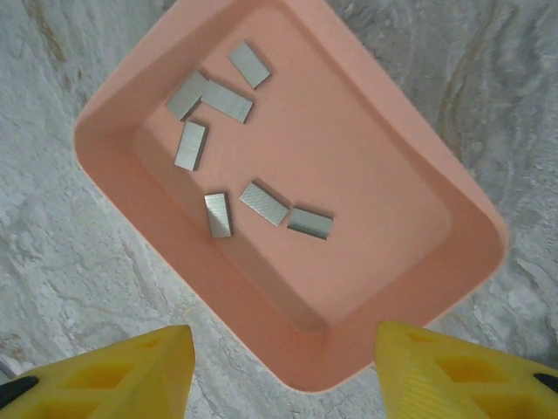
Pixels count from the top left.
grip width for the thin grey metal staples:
13mm.
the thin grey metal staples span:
27mm.
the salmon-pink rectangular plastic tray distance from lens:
192mm.
